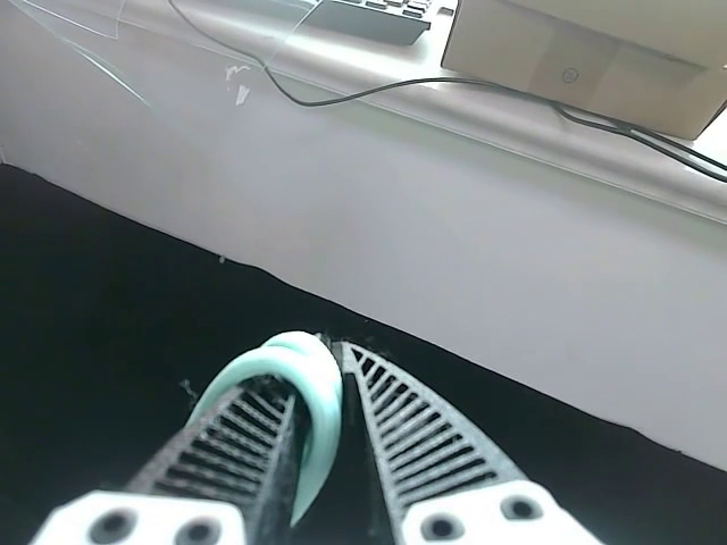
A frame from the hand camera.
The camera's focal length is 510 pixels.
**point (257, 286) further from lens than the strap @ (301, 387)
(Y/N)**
Y

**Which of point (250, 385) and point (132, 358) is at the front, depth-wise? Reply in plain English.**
The closer one is point (250, 385).

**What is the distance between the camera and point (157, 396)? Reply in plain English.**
The camera is 48.4 centimeters from point (157, 396).

